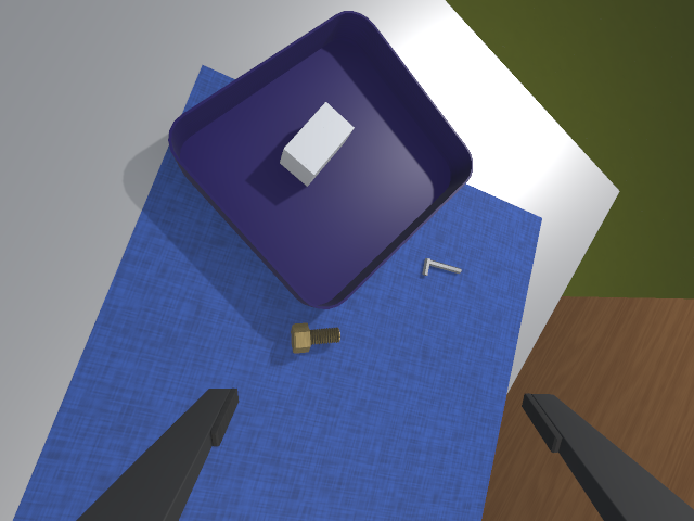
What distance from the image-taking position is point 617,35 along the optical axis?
168.4cm

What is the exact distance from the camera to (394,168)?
0.393 metres

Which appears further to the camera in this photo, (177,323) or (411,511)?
(411,511)

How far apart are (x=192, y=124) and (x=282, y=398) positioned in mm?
276

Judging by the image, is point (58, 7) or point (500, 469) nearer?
point (58, 7)

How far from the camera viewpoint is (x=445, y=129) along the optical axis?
0.380 meters

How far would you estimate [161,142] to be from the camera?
1.075ft

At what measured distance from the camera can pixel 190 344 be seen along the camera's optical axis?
32.0 centimetres

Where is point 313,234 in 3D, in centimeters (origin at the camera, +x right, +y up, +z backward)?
(-3.5, 2.7, -36.0)

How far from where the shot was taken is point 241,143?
0.346m

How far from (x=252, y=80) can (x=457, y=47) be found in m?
0.276

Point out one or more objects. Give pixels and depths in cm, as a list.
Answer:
- tray [352, 186]: 37.7 cm
- bolt [311, 337]: 33.4 cm
- hex key [438, 265]: 39.6 cm
- block [316, 143]: 32.9 cm

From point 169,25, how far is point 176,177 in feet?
0.505

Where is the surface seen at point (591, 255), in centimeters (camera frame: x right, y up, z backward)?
(108.4, 2.2, -151.3)

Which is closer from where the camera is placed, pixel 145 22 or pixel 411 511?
pixel 145 22

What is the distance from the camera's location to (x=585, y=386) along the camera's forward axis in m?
0.638

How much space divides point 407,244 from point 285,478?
271mm

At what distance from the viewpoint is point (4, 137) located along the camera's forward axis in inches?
11.51
